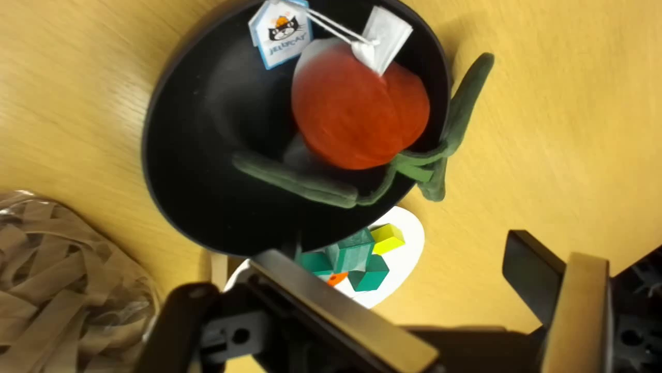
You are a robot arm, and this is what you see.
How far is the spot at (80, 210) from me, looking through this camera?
Estimated at 25.0 cm.
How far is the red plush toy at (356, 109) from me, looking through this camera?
Estimated at 19.9 cm.
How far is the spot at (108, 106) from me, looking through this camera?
Estimated at 21.4 cm.
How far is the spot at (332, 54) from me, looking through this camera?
Estimated at 20.5 cm.
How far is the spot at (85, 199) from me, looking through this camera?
Estimated at 24.7 cm.
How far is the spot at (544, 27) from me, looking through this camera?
Estimated at 29.4 cm.
